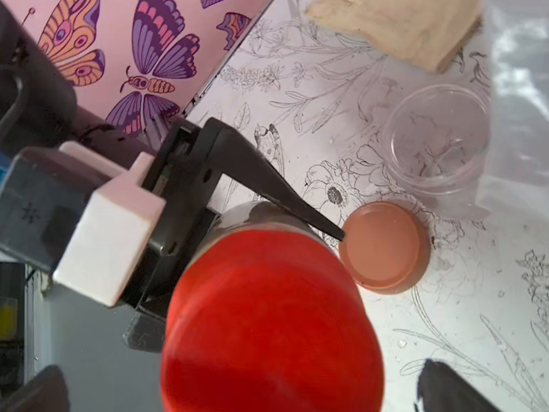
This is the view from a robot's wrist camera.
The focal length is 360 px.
[request] If the red lid at pixel (270, 365) tows the brown lid at pixel (384, 248) behind it, which way is the pair heading in the image, left or right?
[reply] left
[request] Which side edge of the image is the red lid at pixel (270, 365) not nearer to than the brown lid at pixel (384, 248), right or left?
[reply] right
